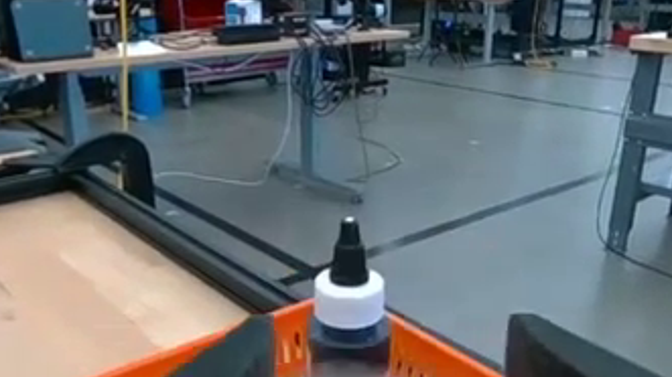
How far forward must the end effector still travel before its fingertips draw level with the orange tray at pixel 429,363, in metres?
0.16

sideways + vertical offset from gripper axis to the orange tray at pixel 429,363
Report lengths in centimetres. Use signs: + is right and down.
4, 10

